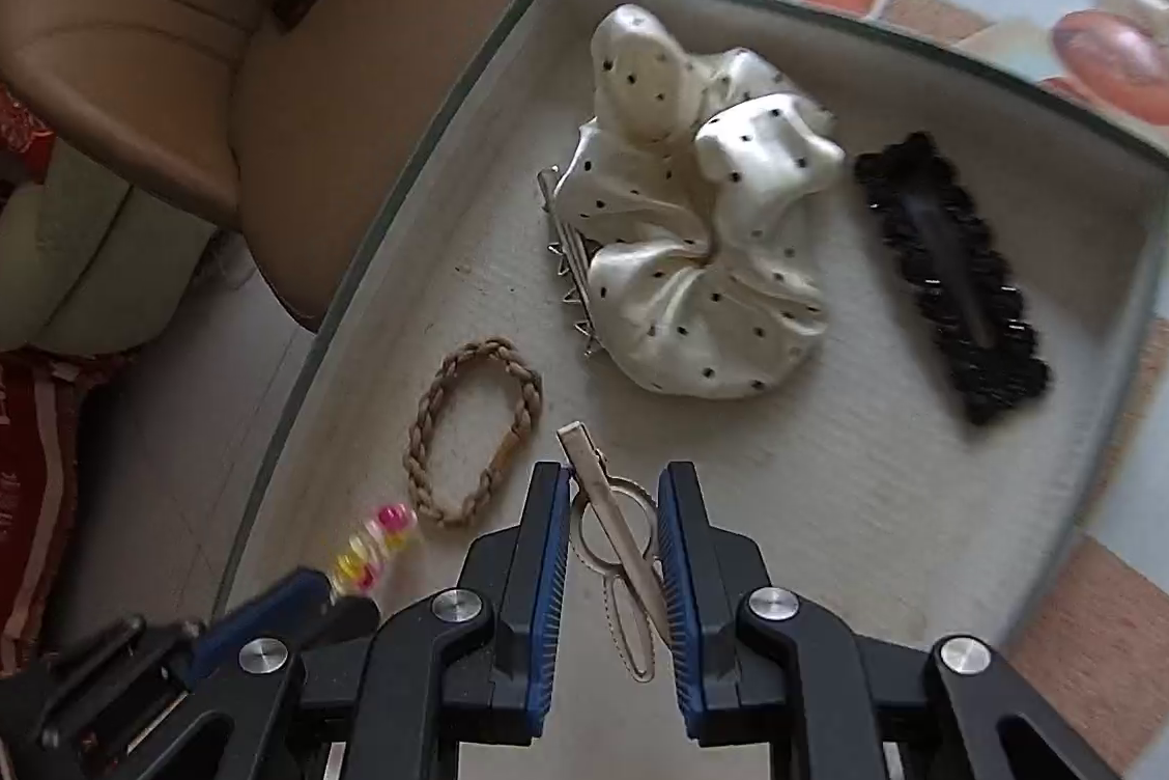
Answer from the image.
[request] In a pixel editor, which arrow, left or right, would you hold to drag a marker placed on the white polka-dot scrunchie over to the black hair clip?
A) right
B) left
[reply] A) right
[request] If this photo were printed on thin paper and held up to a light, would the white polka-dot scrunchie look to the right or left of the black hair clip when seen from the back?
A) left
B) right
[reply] B) right
